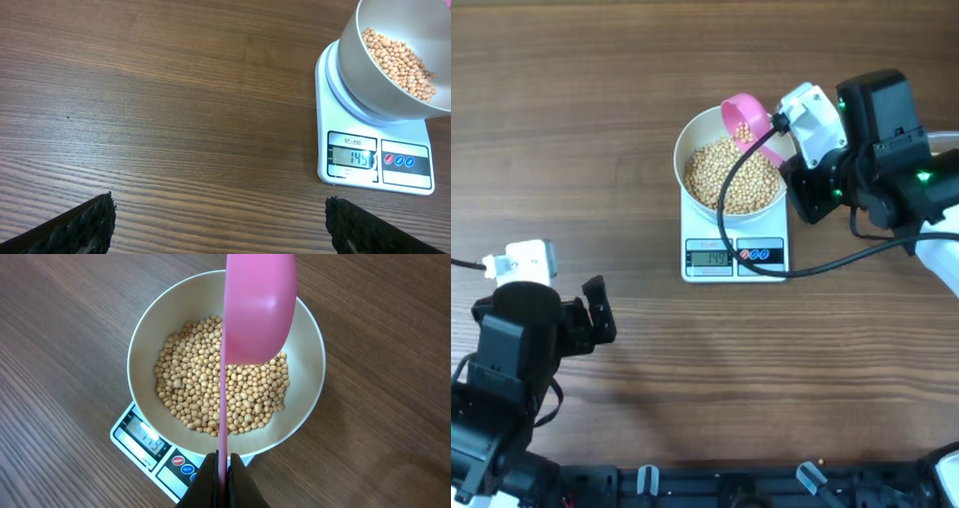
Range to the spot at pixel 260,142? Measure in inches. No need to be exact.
11 inches.

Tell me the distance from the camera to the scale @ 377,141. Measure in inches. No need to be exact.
11 inches.

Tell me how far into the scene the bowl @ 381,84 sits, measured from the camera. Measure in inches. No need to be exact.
9 inches.

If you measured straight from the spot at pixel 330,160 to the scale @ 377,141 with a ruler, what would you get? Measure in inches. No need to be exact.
3 inches.

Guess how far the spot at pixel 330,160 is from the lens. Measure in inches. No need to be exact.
11 inches.

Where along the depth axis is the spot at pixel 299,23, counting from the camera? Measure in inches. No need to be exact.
14 inches.

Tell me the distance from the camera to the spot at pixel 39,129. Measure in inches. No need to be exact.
10 inches.

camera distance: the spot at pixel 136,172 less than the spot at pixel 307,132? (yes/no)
Yes.

